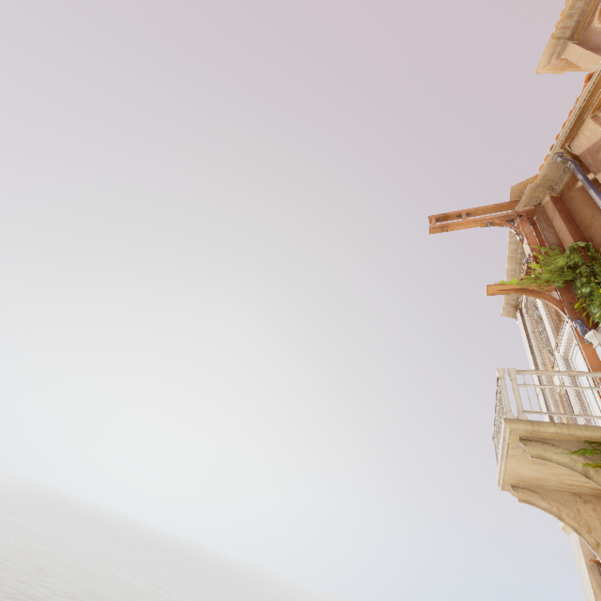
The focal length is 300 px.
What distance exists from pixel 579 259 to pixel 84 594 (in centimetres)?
7103

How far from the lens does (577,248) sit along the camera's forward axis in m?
7.29

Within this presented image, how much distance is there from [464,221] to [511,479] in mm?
7804

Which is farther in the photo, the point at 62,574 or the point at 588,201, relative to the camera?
the point at 62,574

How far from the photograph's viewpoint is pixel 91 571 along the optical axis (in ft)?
202

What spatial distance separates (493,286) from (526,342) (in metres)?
5.95

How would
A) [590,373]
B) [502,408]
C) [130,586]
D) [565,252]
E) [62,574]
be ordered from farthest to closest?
1. [130,586]
2. [62,574]
3. [565,252]
4. [502,408]
5. [590,373]

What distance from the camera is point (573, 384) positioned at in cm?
777

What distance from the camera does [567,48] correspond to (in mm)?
9375

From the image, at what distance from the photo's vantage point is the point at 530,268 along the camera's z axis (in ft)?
26.7

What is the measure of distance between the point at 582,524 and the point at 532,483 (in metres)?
0.95

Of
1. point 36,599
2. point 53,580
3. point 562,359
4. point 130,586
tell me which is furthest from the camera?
point 130,586

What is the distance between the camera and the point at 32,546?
209 feet

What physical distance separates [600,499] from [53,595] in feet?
205

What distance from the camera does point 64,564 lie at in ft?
192

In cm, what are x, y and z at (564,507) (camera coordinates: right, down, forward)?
(564, 441, 641)

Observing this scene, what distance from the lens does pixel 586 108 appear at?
7402mm

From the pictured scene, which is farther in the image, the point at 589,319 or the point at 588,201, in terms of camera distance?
the point at 588,201

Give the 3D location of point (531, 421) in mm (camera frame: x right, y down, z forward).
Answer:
(4088, 2140, 5328)

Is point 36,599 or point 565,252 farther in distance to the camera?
point 36,599

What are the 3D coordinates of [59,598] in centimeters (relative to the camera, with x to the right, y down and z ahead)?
(-3196, 3956, 3988)

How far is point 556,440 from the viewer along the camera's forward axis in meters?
5.21

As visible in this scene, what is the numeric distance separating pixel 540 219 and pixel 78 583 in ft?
254
